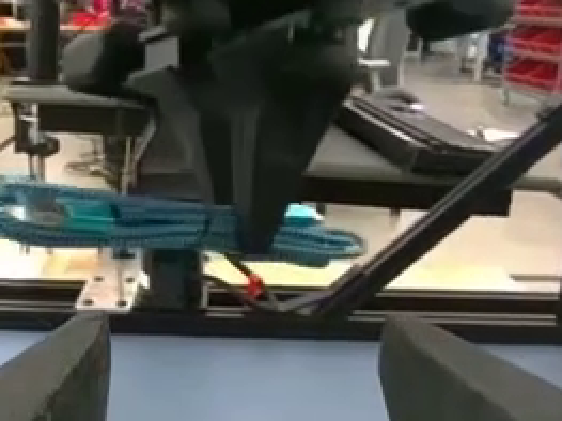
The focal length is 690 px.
Check if the surface at (315, 248) is closer to camera than the surface at (462, 13). (Y/N)
N

Estimate depth: the surface at (490, 300).
About 26.9 in

Need to know the nearer one: the surface at (496, 325) or the surface at (289, 398).
The surface at (289, 398)

For this image, determine the depth of the surface at (251, 248).
About 10.3 in

